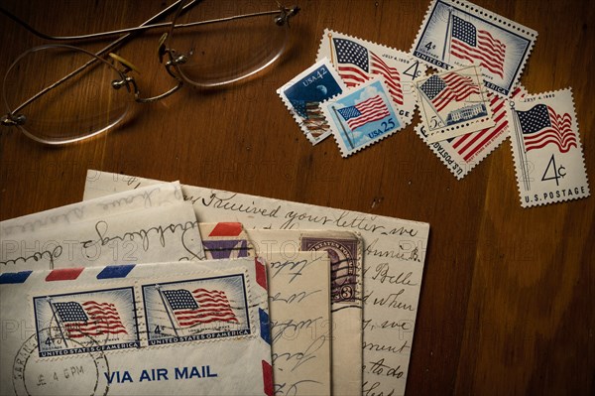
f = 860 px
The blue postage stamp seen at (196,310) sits 11.9 in from the camera.
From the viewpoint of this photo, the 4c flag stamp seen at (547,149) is 12.5 in away.
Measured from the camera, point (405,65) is 12.6 in away.
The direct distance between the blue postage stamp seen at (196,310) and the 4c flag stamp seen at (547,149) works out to 5.6 in.
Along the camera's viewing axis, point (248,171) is 12.4 in out.
